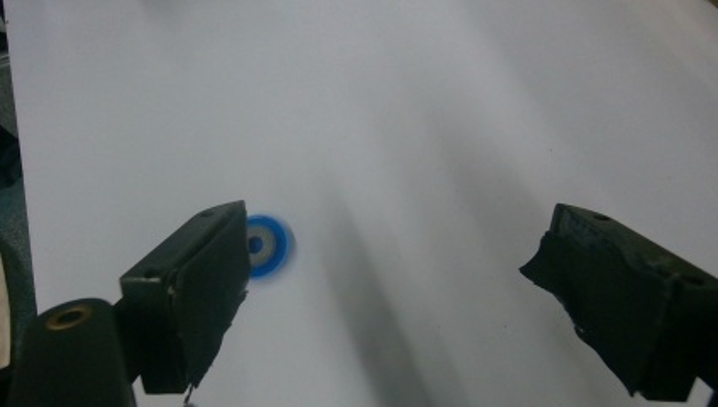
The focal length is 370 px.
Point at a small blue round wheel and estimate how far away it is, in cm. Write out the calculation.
Pixel: (268, 233)
Opposite edges: (269, 216), (269, 273)
Span in pixels = 273 - 216 = 57 px
True span ≈ 2.6 cm
Distance = focal length * true span / span in pixels = 370 * 2.6 / 57 = 16.9 cm
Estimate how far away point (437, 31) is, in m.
0.207
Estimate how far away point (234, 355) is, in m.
0.157
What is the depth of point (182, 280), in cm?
6.6
